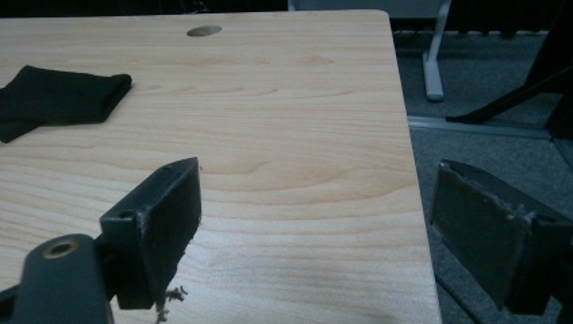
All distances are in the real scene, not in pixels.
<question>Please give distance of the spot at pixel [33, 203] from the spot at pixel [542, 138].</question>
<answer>Roughly 155.2 centimetres.</answer>
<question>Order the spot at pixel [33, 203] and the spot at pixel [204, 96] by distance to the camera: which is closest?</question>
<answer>Should be the spot at pixel [33, 203].</answer>
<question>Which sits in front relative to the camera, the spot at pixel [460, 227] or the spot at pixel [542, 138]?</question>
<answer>The spot at pixel [460, 227] is in front.</answer>
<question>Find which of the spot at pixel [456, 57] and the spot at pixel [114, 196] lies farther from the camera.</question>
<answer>The spot at pixel [456, 57] sits farther back.</answer>
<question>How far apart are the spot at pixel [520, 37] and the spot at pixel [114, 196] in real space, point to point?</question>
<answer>256.4 centimetres</answer>
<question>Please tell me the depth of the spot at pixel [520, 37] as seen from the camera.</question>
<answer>Approximately 193.5 centimetres.</answer>
